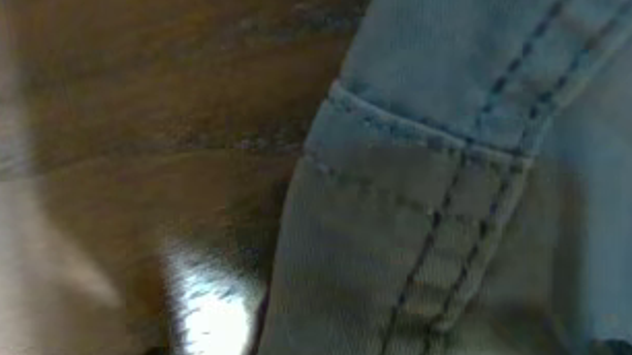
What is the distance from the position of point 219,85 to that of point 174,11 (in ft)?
0.03

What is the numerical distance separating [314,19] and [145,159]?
0.03 meters

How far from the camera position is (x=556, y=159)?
0.09 m

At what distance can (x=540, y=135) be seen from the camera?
0.09 metres

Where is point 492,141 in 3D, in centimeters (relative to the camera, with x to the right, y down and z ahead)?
(2.5, -0.5, 9.1)

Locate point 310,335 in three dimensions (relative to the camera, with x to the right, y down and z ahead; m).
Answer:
(0.000, 0.023, 0.099)

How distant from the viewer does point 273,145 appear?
8.9 cm

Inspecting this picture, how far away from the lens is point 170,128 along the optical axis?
87mm

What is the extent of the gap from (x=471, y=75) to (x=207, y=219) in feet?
0.13

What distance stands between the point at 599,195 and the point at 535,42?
26 mm

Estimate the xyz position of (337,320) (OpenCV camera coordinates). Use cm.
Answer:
(0.3, 2.1, 9.9)

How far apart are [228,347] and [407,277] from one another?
0.092 ft

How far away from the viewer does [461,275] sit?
0.10 m

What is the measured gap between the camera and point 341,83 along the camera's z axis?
0.09 meters

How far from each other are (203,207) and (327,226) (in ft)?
0.06

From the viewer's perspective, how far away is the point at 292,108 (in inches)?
3.45

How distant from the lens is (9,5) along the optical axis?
8.0cm

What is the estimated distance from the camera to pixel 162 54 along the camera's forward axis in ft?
0.28
